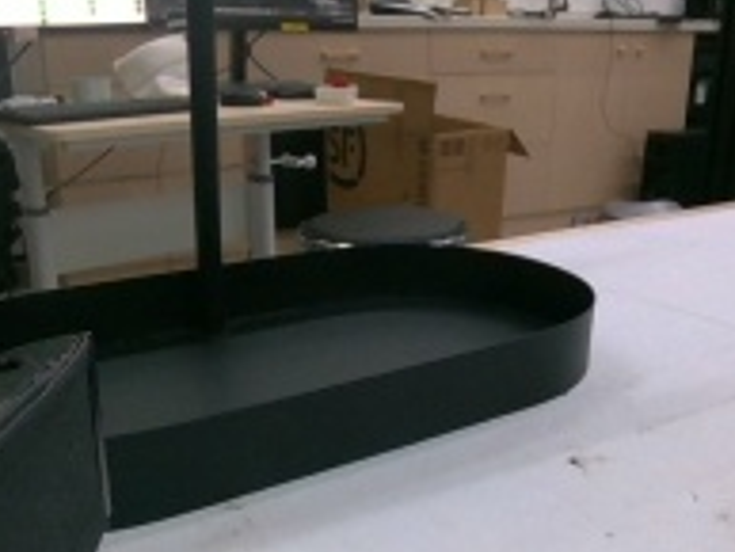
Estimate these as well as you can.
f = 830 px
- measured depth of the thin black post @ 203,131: 36 cm
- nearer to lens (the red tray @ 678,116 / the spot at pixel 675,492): can't see any red tray
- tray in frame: yes
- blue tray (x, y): no blue tray in view
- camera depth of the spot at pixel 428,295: 45 cm
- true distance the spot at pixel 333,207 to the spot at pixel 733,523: 244 cm
